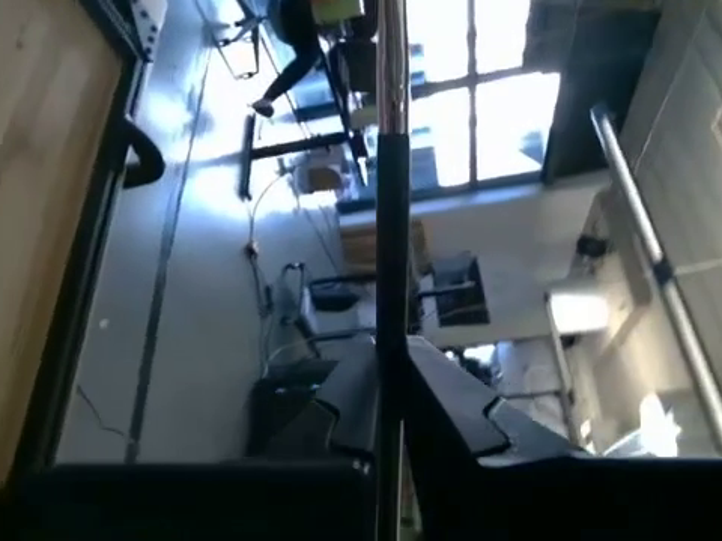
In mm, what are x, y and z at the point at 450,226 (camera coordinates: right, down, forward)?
(1008, -501, 5558)

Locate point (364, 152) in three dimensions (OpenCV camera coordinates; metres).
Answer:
(0.021, -0.711, 2.947)

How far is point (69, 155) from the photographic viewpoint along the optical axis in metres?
0.46

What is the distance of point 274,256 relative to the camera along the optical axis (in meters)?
3.50

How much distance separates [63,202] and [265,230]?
298.6 cm

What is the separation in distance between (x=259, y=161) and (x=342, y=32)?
129.8cm

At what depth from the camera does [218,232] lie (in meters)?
2.69

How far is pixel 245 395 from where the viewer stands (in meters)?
2.76

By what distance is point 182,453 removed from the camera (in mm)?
2062

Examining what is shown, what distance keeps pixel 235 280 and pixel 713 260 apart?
335.6cm

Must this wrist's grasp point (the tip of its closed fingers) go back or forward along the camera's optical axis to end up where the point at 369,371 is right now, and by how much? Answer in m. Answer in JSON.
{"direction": "back", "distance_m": 0.024}

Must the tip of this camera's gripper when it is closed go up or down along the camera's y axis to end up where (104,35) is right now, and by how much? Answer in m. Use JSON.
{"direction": "up", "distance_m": 0.282}

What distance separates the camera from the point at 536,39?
3.96 m

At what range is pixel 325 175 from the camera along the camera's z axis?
15.241ft

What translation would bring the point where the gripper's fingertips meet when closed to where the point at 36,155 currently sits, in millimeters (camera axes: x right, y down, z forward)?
(-293, -120, 309)

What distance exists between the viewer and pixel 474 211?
17.749 ft

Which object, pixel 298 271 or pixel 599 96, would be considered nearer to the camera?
pixel 298 271

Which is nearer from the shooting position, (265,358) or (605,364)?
(265,358)

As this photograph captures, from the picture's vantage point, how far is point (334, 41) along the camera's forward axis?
239.2cm

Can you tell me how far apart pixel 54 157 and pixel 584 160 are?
5.21m

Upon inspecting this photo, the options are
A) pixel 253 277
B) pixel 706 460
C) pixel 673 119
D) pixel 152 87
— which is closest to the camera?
pixel 706 460

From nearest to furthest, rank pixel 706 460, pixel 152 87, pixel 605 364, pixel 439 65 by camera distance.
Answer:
1. pixel 706 460
2. pixel 152 87
3. pixel 439 65
4. pixel 605 364

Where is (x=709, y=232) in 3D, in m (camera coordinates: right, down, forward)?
(2.512, -0.276, 3.554)

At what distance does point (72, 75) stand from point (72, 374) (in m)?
0.29

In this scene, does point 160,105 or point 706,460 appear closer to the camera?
point 706,460

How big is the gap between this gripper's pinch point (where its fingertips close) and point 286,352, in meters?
3.45

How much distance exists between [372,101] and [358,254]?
10.278 ft
